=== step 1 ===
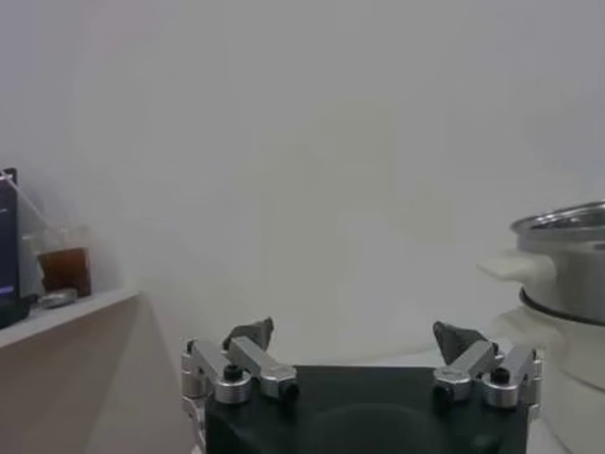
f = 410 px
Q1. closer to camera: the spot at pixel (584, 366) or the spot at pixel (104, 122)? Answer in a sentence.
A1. Pretty sure it's the spot at pixel (584, 366).

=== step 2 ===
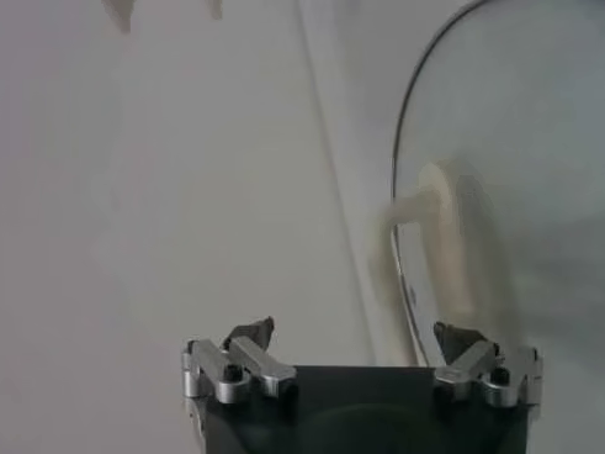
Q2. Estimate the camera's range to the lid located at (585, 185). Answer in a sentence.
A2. The lid located at (585, 185) sits about 173 mm away.

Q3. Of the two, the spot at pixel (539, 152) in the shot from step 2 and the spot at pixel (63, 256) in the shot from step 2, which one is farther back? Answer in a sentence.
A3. That would be the spot at pixel (63, 256) in the shot from step 2.

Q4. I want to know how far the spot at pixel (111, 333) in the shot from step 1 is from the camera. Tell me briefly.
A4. Approximately 819 mm.

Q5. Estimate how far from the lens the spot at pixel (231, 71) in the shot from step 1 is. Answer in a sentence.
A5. I'd estimate 742 mm.

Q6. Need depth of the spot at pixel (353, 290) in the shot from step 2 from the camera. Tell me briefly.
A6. About 541 mm.

